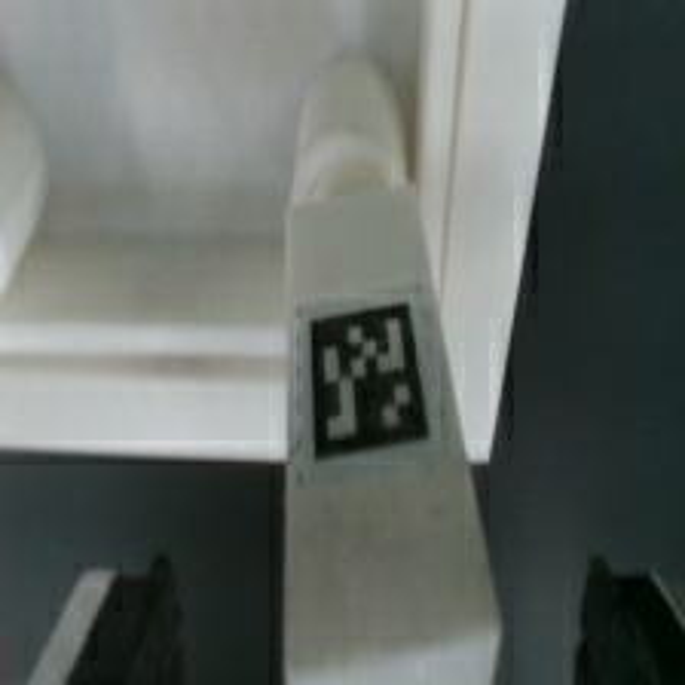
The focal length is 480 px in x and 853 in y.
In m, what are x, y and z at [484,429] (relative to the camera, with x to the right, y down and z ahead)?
(0.045, 0.017, 0.158)

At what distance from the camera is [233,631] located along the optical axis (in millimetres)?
240

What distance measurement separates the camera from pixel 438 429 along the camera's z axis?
0.09 meters

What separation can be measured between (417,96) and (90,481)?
6.48 inches

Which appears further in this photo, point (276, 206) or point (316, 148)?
point (276, 206)

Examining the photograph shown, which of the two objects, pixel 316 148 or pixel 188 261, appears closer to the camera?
pixel 316 148

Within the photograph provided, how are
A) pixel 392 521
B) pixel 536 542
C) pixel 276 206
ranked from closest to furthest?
pixel 392 521 → pixel 276 206 → pixel 536 542

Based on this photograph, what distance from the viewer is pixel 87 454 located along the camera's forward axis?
20.4 centimetres

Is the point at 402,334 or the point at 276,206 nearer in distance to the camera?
the point at 402,334

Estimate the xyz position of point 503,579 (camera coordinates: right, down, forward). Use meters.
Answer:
(0.072, 0.063, 0.225)

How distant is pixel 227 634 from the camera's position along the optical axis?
241 mm

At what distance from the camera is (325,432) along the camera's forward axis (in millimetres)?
89

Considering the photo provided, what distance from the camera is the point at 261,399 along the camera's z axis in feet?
0.49

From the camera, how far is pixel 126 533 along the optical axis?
0.22 m

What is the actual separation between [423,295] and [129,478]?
6.17 inches

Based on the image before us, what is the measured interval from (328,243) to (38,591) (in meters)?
0.21

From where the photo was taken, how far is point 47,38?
14.0 cm

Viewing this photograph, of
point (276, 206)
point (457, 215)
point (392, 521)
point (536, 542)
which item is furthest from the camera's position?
point (536, 542)

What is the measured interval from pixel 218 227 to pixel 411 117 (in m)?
0.07

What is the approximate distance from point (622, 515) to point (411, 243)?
0.506 feet

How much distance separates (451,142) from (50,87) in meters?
0.12

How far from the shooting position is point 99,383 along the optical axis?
0.15 meters

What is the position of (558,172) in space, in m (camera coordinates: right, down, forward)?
(0.067, -0.030, 0.155)
